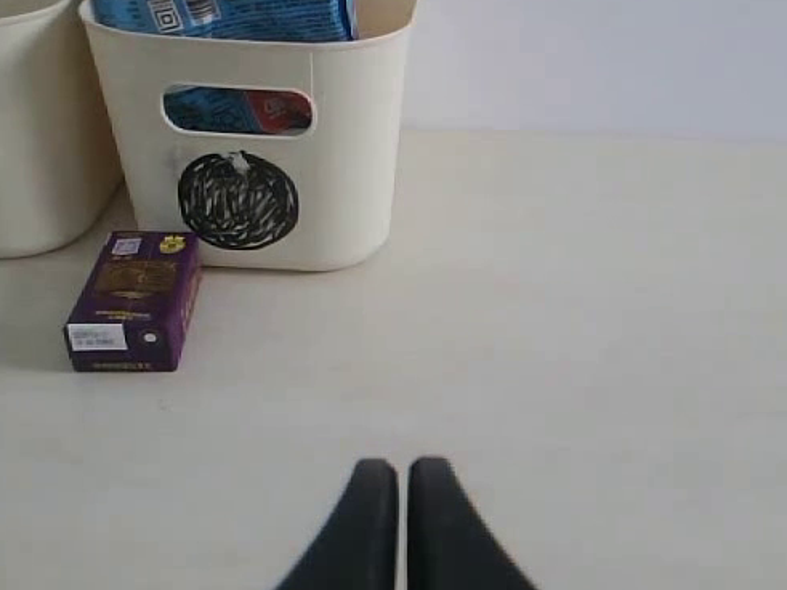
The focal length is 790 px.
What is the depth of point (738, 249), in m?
0.515
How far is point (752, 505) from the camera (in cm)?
34.2
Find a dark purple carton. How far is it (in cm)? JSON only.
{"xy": [125, 326], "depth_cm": 38.2}
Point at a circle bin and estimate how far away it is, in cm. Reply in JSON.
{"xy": [318, 215], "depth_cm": 44.7}
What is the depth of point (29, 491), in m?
0.335
